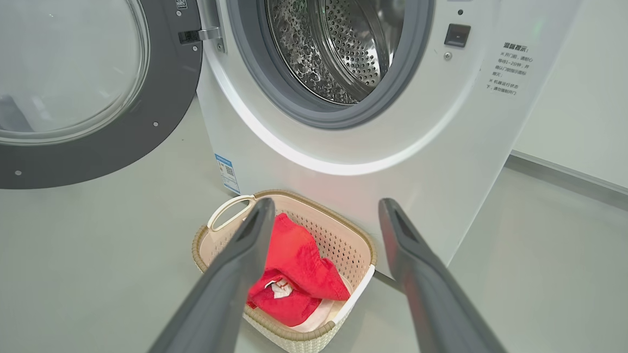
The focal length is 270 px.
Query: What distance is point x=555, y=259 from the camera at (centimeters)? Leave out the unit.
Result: 58.1
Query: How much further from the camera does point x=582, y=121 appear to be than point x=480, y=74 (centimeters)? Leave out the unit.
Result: 41.8
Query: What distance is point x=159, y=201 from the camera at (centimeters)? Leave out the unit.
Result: 71.4
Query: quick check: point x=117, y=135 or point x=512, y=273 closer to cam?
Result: point x=117, y=135
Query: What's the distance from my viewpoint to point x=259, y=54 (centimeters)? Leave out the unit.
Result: 47.5
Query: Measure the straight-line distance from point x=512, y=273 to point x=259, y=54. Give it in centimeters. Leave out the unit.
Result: 68.2
